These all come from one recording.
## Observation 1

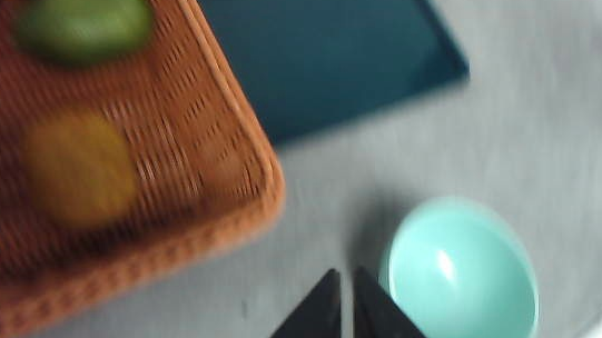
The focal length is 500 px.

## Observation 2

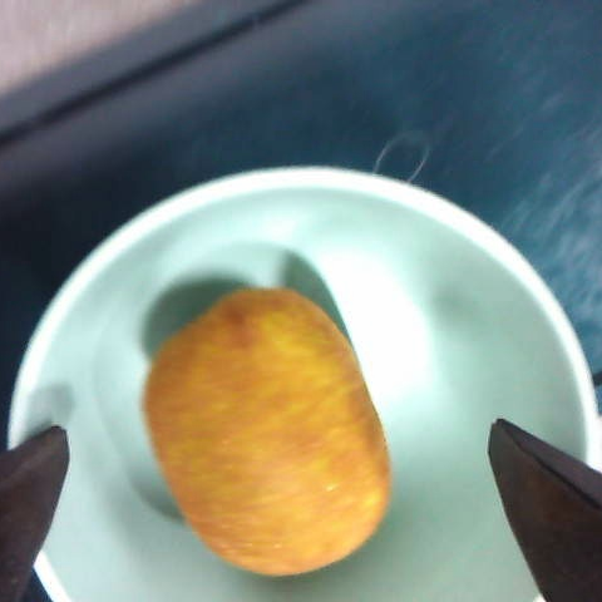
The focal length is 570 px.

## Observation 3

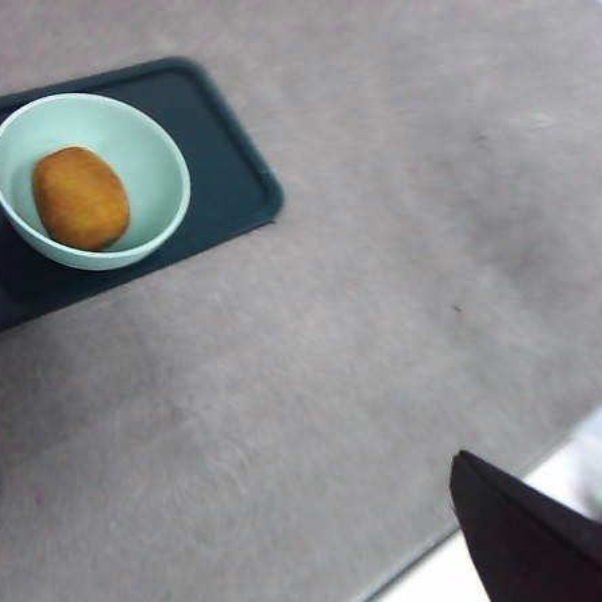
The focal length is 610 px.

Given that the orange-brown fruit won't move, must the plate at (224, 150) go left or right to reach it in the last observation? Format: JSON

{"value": "left"}

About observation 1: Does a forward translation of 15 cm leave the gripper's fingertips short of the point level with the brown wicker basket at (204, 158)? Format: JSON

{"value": true}

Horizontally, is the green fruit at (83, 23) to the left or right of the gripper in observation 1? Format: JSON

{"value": "left"}

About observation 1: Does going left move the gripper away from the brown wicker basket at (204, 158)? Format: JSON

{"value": false}

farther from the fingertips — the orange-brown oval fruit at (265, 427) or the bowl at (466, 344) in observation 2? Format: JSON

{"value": "bowl"}

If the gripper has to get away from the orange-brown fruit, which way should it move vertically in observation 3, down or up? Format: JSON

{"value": "down"}

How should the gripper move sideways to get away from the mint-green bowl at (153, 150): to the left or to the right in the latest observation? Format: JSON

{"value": "right"}

